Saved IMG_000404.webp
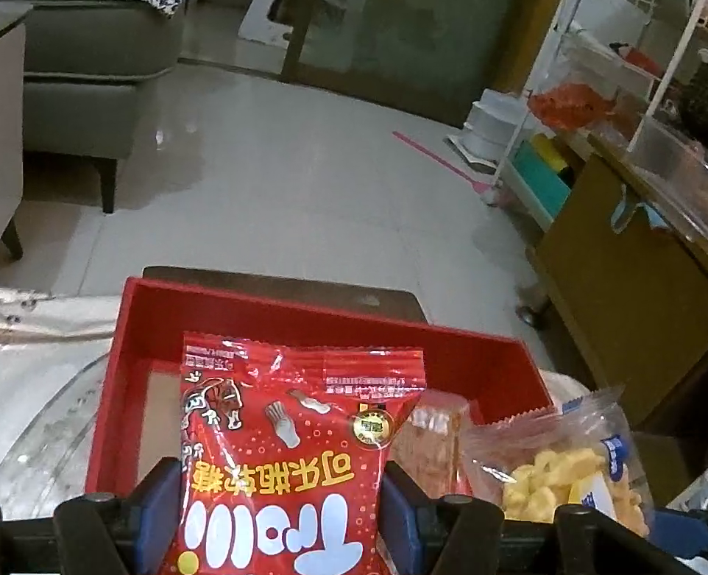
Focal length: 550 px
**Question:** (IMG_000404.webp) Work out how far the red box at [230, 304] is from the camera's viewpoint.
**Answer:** 0.33 m

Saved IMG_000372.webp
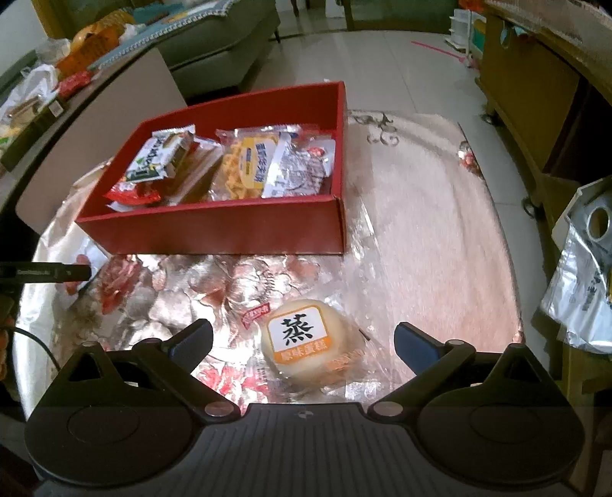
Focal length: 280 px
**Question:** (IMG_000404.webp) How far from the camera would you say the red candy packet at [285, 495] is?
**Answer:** 0.13 m

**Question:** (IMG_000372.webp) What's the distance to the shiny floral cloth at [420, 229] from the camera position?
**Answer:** 0.24 m

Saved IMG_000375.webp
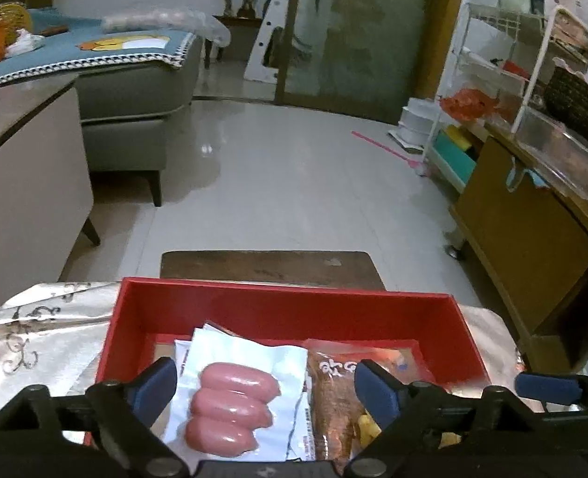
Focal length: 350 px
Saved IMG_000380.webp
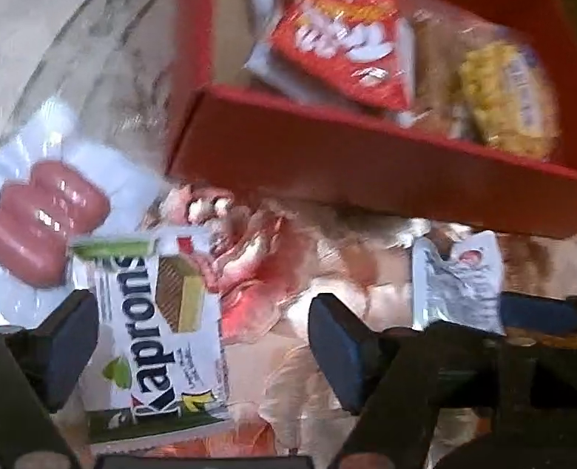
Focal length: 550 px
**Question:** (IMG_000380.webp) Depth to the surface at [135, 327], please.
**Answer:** 0.20 m

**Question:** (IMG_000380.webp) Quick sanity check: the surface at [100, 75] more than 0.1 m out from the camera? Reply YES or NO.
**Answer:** YES

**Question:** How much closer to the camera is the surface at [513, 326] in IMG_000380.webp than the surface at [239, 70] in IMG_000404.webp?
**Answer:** 1.45 m

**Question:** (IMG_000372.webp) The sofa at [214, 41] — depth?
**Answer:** 0.64 m

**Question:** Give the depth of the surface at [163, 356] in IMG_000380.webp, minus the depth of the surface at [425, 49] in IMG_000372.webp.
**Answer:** -0.83 m

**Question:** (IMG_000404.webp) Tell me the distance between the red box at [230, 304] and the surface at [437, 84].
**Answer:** 1.75 m

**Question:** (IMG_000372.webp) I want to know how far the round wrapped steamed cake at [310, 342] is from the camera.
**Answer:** 0.17 m

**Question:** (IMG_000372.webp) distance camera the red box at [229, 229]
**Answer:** 0.22 m

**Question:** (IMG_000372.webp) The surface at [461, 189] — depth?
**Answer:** 0.25 m

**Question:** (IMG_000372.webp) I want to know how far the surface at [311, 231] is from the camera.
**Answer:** 0.21 m

